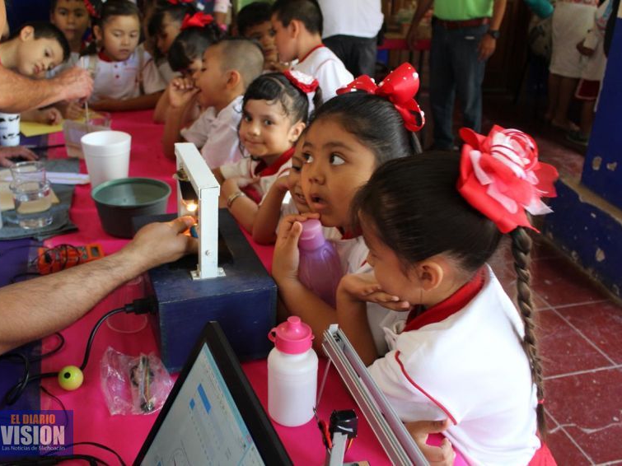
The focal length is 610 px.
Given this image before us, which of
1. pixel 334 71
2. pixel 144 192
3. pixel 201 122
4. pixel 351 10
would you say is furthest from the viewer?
pixel 351 10

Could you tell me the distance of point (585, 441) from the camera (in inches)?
80.3

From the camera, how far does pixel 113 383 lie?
1.10 meters

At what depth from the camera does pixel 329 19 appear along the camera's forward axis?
156 inches

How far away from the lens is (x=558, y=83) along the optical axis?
17.4ft

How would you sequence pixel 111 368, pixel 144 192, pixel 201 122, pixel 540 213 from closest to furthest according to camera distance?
pixel 540 213, pixel 111 368, pixel 144 192, pixel 201 122

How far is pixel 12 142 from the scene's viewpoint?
7.43 feet

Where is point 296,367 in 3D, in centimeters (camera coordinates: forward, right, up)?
(96, -2, -21)

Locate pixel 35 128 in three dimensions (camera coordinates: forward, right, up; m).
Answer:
(2.47, -1.13, 0.43)

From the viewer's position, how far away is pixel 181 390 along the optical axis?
2.58 ft

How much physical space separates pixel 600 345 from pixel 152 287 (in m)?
2.06

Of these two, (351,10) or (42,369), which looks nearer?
(42,369)

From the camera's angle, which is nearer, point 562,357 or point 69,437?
point 69,437

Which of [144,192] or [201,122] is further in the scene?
[201,122]

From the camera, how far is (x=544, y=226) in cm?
338

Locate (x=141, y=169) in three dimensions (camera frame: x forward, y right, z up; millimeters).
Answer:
(2138, -597, 225)

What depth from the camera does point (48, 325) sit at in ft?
3.77

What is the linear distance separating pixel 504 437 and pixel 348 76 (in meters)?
2.23

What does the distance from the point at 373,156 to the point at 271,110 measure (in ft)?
2.05

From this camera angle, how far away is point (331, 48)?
4.07 meters

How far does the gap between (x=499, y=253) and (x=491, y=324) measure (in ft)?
0.42

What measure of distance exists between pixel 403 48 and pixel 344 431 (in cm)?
495

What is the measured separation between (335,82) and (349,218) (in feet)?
5.83
